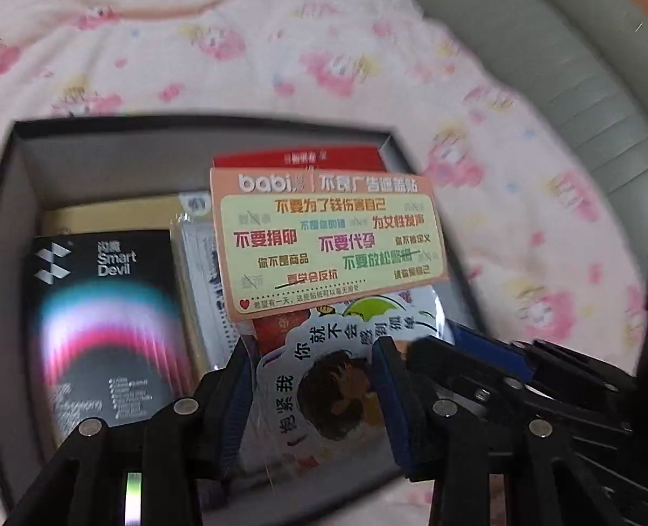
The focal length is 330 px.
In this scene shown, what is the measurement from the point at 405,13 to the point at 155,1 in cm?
54.9

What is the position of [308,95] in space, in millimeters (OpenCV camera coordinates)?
(-18, -204, 368)

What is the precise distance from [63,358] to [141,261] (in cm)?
7.9

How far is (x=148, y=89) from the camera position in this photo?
28.5 cm

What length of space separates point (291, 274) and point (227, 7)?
1.741 ft

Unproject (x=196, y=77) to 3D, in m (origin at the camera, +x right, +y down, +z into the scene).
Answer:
(-0.146, -0.216, 0.322)

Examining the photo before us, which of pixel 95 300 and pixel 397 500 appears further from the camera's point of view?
pixel 397 500

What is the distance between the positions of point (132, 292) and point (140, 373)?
0.048 m

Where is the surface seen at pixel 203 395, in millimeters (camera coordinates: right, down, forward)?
(-33, 37, 84)

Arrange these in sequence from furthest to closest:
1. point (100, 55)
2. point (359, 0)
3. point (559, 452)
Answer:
point (359, 0) > point (100, 55) > point (559, 452)

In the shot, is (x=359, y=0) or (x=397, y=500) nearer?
(x=397, y=500)

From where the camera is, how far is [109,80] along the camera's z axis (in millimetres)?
262

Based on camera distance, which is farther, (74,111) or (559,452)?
(74,111)

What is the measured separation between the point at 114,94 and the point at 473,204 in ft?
1.411

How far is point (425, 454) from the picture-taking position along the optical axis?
66 mm

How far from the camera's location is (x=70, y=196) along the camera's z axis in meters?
0.183

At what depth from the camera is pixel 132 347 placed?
0.161 metres

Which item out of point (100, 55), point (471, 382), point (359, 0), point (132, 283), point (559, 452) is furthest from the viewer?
point (359, 0)

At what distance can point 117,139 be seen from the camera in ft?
0.545

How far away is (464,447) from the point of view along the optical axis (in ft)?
0.200

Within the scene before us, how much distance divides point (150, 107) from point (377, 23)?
1.631 ft

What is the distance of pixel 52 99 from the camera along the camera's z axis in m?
0.216

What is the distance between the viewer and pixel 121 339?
16.0cm
